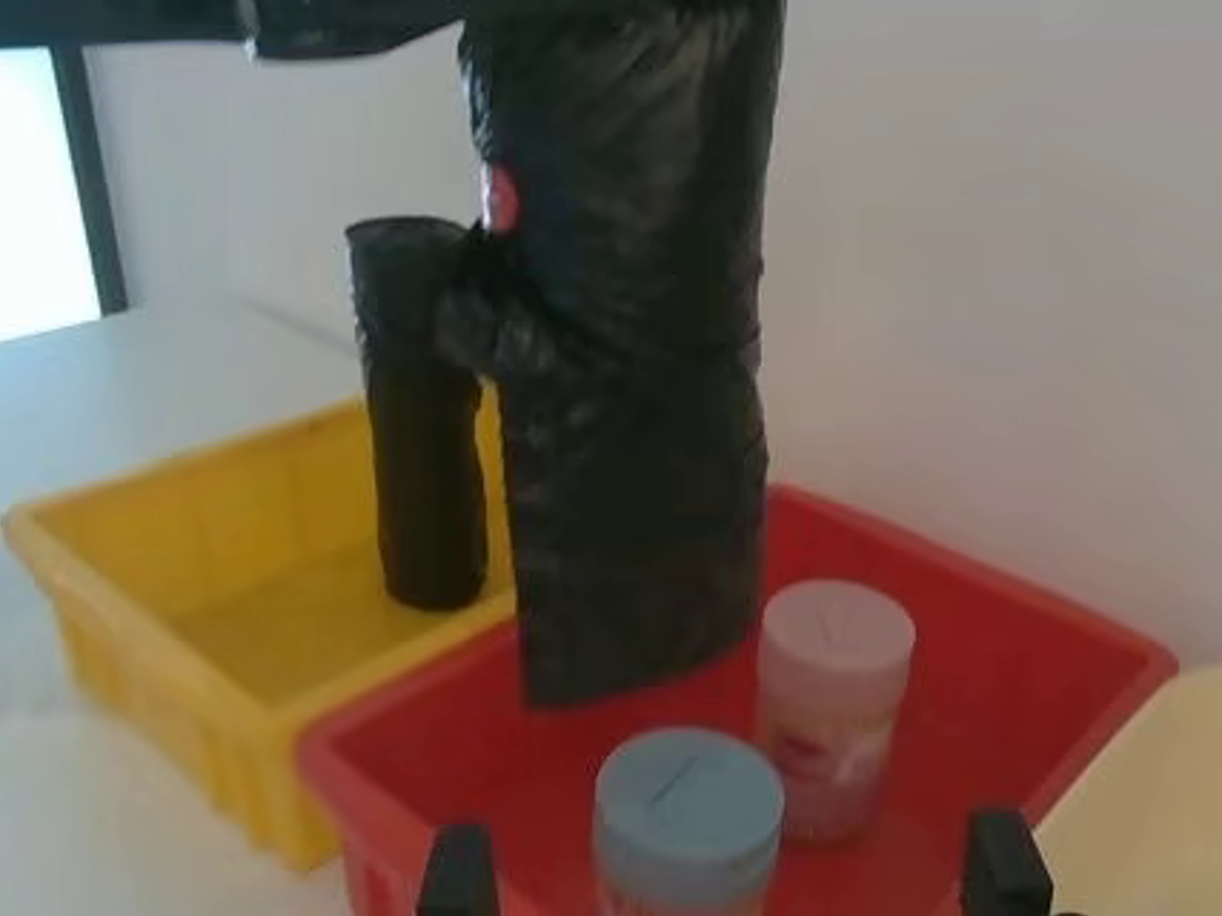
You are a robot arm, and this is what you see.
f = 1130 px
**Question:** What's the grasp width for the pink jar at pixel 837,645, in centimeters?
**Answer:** Close to 4.4cm.

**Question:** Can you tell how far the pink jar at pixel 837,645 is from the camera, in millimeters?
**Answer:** The camera is 357mm from the pink jar at pixel 837,645.

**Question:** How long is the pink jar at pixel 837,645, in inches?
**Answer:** About 3.5in, I think.

